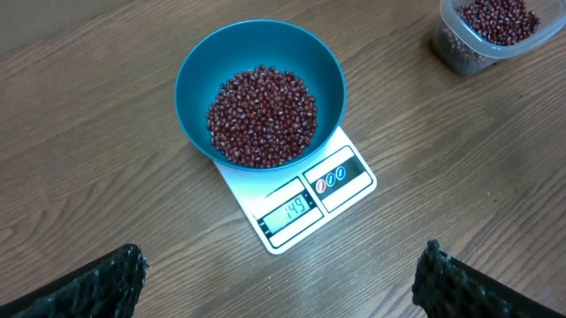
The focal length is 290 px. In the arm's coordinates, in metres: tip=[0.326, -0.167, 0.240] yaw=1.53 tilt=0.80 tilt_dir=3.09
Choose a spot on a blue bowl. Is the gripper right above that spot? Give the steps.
Blue bowl: at (250, 43)
Spot straight below the gripper: (280, 263)
Offset right in the image ≈ -0.038 m
Offset up in the image ≈ 0.236 m
Image right, in the arm's axes = (cos(yaw), sin(yaw)) = (cos(1.53), sin(1.53)) = (0.041, 0.999)
Image up, in the arm's axes = (-sin(yaw), cos(yaw)) = (-0.999, 0.041)
Move = offset right × image right + offset up × image up = -0.038 × (0.041, 0.999) + 0.236 × (-0.999, 0.041) = (-0.237, -0.028) m
Goal = tip + move = (0.326, -0.167) + (-0.237, -0.028) = (0.089, -0.195) m
Distance to move = √((-0.237)² + (-0.028)²) = 0.239 m
Lined up (within 0.02 m)? 0.239 ≥ 0.02, so no
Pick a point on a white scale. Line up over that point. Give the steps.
White scale: at (292, 198)
Spot straight below the gripper: (280, 263)
Offset right in the image ≈ 0.012 m
Offset up in the image ≈ 0.071 m
Image right, in the arm's axes = (cos(yaw), sin(yaw)) = (cos(1.53), sin(1.53)) = (0.041, 0.999)
Image up, in the arm's axes = (-sin(yaw), cos(yaw)) = (-0.999, 0.041)
Move = offset right × image right + offset up × image up = 0.012 × (0.041, 0.999) + 0.071 × (-0.999, 0.041) = (-0.070, 0.015) m
Goal = tip + move = (0.326, -0.167) + (-0.070, 0.015) = (0.256, -0.152) m
Distance to move = √((-0.070)² + 0.015²) = 0.072 m
Lined up before the move (within 0.02 m)? 0.072 ≥ 0.02, so no
